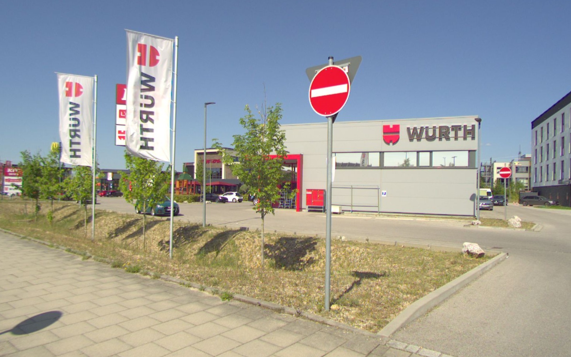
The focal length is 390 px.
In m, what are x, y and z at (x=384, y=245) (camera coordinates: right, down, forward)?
(3.28, 2.13, 13.02)

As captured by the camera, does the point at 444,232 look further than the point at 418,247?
Yes

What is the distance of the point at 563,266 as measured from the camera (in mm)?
8900

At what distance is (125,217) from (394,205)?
18363 mm

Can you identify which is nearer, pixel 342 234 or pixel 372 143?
pixel 342 234

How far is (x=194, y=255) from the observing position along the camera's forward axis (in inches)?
625

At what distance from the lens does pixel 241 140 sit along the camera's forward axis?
11.7m

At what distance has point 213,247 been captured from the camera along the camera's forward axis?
52.6 feet

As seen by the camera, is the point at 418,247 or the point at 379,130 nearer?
the point at 418,247

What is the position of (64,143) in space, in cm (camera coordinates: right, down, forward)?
(-996, -152, 1746)

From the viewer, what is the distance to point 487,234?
1653 centimetres

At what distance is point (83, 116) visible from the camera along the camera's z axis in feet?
57.5

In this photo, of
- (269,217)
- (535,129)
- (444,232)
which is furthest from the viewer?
(535,129)

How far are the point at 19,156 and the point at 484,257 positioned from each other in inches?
1583

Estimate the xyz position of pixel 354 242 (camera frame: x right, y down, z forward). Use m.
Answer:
(2.39, 2.11, 13.53)

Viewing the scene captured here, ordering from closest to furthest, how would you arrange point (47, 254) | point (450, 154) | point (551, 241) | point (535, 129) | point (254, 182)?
1. point (47, 254)
2. point (254, 182)
3. point (551, 241)
4. point (450, 154)
5. point (535, 129)

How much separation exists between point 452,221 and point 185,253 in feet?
49.5

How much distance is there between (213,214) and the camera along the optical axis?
26.9 m

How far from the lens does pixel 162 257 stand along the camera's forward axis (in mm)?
16746

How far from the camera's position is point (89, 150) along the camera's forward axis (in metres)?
20.5

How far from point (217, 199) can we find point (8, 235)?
4089 cm

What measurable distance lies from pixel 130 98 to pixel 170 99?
1233 mm

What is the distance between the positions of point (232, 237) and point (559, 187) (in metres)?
58.0
